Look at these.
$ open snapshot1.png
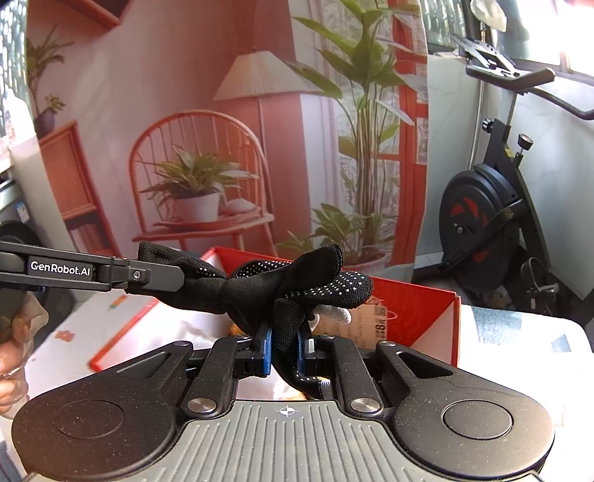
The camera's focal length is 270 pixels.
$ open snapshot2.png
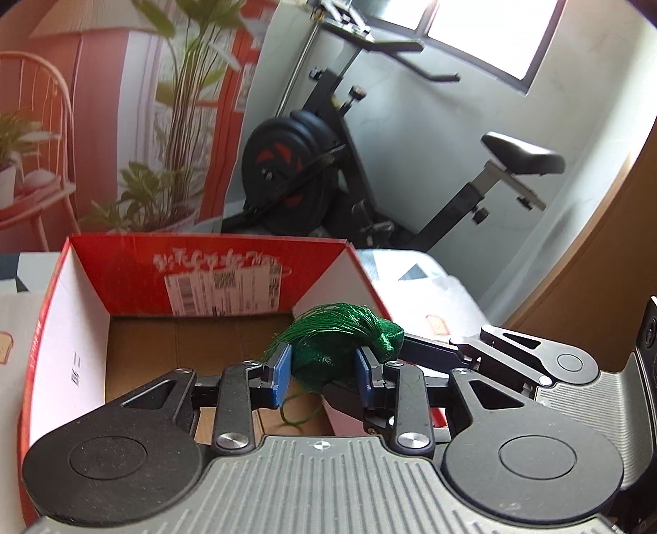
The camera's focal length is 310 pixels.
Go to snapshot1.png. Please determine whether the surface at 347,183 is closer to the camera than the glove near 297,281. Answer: No.
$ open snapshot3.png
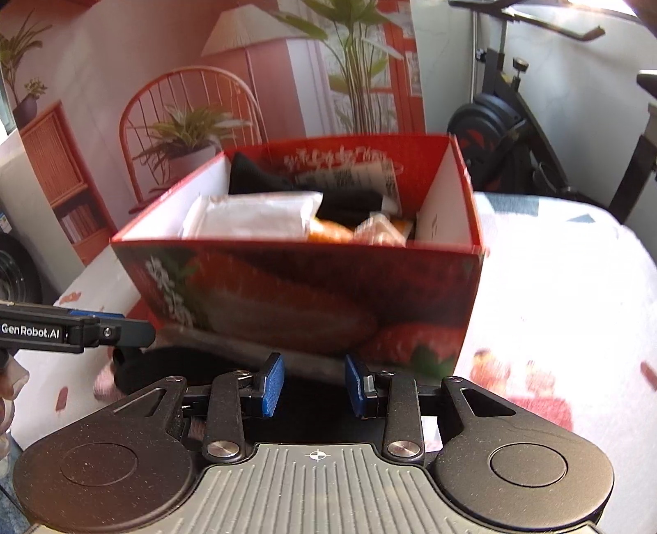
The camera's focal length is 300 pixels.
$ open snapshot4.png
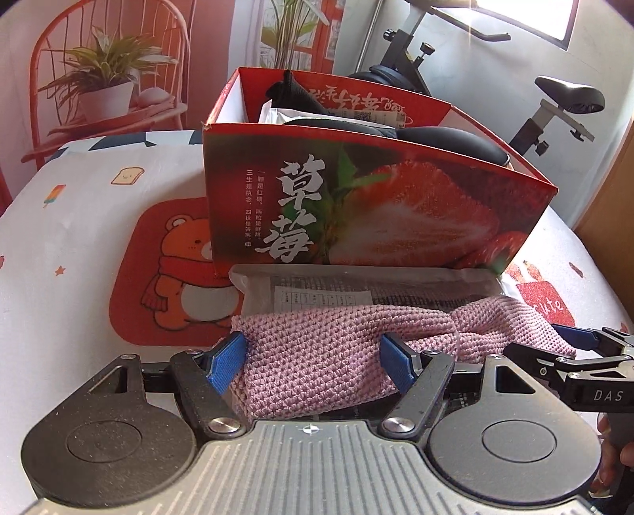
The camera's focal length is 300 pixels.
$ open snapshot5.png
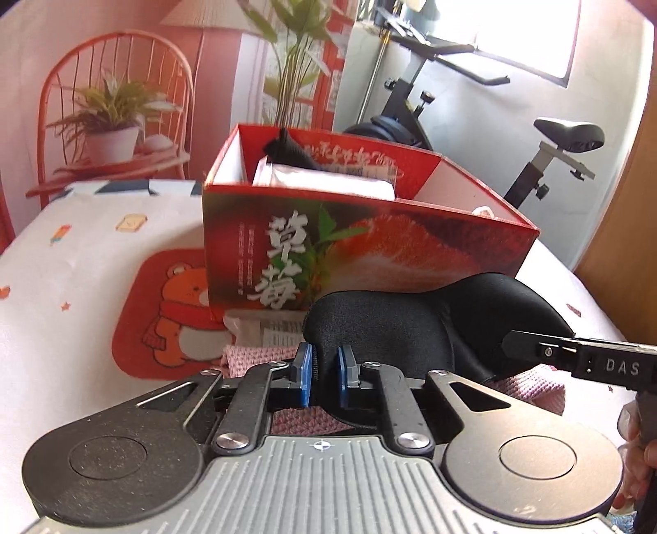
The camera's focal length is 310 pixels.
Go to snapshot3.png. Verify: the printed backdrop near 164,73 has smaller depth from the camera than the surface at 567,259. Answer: No.
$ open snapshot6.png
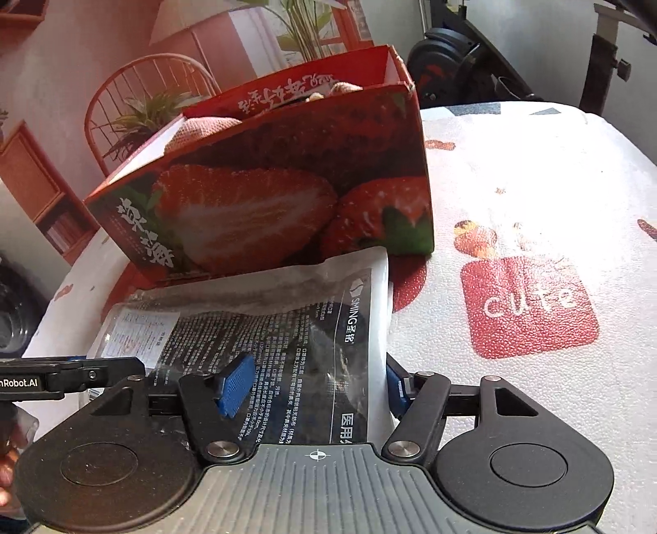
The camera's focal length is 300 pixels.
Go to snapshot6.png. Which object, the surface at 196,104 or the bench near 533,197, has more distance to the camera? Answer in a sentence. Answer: Of the surface at 196,104 and the bench near 533,197, the one with the larger depth is the surface at 196,104.
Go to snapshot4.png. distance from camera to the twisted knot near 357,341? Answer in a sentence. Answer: The distance from the camera to the twisted knot near 357,341 is 6.1 inches.
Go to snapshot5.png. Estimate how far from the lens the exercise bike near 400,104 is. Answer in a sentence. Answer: Relative to the camera, the exercise bike near 400,104 sits at a depth of 40.8 inches.
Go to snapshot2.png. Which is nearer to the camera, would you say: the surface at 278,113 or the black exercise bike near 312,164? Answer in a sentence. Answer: Comparing how far the surface at 278,113 and the black exercise bike near 312,164 are from the camera, the nearer is the black exercise bike near 312,164.
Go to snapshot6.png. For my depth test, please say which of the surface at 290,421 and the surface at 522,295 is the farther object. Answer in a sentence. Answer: Of the surface at 290,421 and the surface at 522,295, the more distant from the viewpoint is the surface at 522,295.
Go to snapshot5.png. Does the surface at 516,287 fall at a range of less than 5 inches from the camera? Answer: No.
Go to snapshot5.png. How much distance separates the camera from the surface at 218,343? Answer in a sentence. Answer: By my estimate, the surface at 218,343 is 9.8 inches from the camera.
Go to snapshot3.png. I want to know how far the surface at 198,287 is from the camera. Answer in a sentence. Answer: In camera coordinates, the surface at 198,287 has a depth of 9.4 inches.
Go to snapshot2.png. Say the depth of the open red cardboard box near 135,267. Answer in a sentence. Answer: Looking through the camera, the open red cardboard box near 135,267 is about 10.8 inches away.
